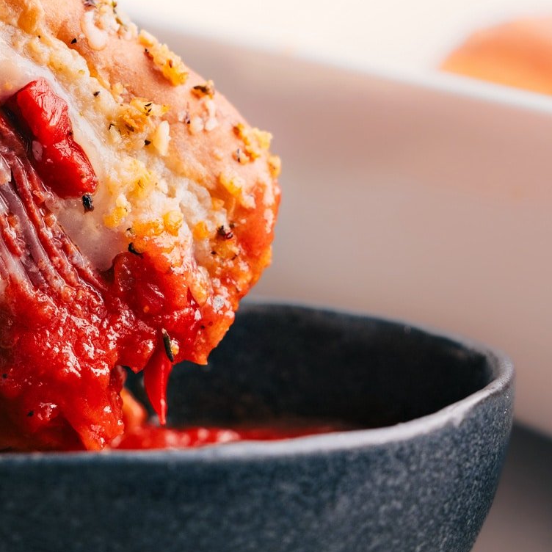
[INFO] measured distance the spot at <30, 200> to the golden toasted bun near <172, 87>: 2.8 cm
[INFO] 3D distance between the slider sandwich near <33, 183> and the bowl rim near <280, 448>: 5.4 cm
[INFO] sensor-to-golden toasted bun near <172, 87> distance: 24.5 cm
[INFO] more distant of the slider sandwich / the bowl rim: The slider sandwich
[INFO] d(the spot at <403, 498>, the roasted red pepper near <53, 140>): 6.5 cm
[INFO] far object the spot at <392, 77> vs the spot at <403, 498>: The spot at <392, 77>
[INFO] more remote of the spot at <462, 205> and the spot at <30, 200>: The spot at <462, 205>
